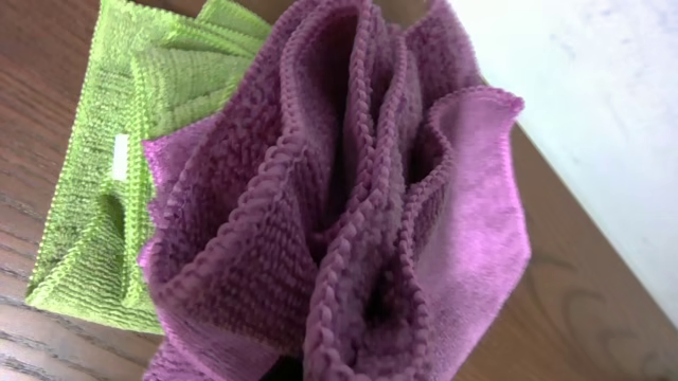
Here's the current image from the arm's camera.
<question>camera to the point at (52, 116) distance pls
A rough figure will do. Reply in plain English.</question>
<answer>15 centimetres or so.</answer>
<question>Tell me the distance between the point at (52, 116) and the point at (124, 101). A rough figure will do. Reply in plain English.</question>
<answer>About 3 centimetres apart.</answer>
<question>The point at (124, 101) is less than 30 centimetres from camera, true? (yes/no)</question>
<answer>Yes</answer>
<question>How far back from the lens is the point at (586, 54)? A rough figure will do. Reply in plain English.</question>
<answer>That's 28 centimetres.</answer>
<question>Okay, the point at (107, 140) versus the point at (500, 24): which one's closer to the camera? Reply in plain English.</question>
<answer>The point at (107, 140) is closer to the camera.</answer>
